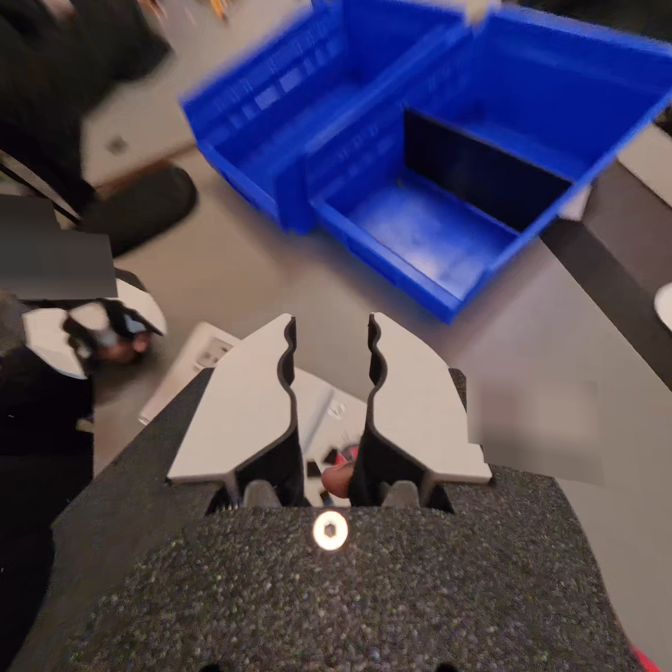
| farther from viewpoint the spot at (546, 130) vs the spot at (532, 215) | spot at (546, 130) |
| the spot at (216, 313) vs the spot at (629, 381) nearer | spot at (629, 381) |
| the spot at (251, 136) ↔ the spot at (629, 381) distance (centimeters) | 54.8 |
| camera depth of the spot at (251, 136) (centimeters) | 42.5 |
| range to the spot at (555, 131) (centimeters) | 33.6 |
| range the spot at (342, 225) to the spot at (216, 313) (centimeters) | 19.2 |
| the spot at (342, 225) depth from viewpoint (centimeters) | 30.0 |
| the spot at (532, 215) → the spot at (546, 130) length (centimeters) | 14.7 |
